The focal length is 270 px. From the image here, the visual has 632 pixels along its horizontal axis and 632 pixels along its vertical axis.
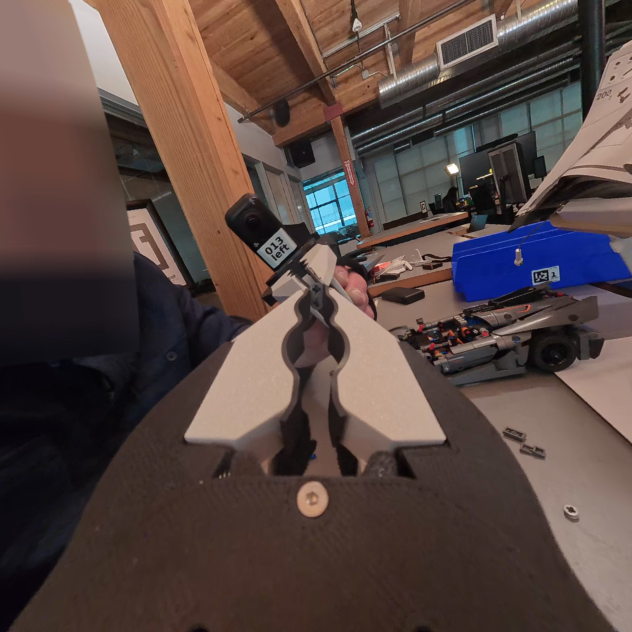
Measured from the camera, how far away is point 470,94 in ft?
15.430

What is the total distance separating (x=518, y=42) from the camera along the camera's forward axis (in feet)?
11.527

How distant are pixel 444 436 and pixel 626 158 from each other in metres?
0.276

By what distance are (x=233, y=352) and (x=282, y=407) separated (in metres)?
0.029

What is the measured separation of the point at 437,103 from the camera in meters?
4.804

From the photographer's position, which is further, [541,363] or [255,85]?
[255,85]

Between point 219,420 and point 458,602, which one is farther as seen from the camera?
point 219,420

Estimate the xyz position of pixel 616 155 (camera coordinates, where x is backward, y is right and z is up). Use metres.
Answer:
(-0.199, 0.226, 0.121)

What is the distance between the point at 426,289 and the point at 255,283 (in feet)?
1.654

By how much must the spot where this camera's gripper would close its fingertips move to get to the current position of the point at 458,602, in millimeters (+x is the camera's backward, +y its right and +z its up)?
(114, 20, -57)

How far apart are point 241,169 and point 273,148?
193.36 inches

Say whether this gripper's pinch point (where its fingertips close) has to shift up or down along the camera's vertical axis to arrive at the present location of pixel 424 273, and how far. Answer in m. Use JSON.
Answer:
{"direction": "up", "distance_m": 0.116}

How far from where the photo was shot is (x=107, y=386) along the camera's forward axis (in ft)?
1.052

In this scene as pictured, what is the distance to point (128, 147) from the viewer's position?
2.886 meters

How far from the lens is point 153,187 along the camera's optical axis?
3354mm

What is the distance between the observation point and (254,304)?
83.9cm

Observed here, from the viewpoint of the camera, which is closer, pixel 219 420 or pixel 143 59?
pixel 219 420

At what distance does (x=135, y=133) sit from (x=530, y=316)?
3663 mm

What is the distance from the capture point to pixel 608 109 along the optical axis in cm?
30.8

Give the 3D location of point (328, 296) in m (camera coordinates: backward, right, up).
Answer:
(-0.123, 0.006, 0.009)

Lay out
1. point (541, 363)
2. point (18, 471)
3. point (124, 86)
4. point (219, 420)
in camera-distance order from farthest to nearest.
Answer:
point (124, 86) > point (541, 363) > point (18, 471) > point (219, 420)

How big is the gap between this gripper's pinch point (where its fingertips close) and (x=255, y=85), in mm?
5180

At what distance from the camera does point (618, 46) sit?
3.960 m

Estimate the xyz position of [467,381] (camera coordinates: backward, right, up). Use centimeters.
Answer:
(-32.3, 18.5, -8.0)

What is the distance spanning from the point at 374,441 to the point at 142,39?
3.432 ft

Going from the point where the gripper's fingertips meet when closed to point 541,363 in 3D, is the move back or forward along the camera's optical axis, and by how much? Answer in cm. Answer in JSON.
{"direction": "forward", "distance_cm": 14.8}

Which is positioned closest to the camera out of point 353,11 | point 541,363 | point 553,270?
point 541,363
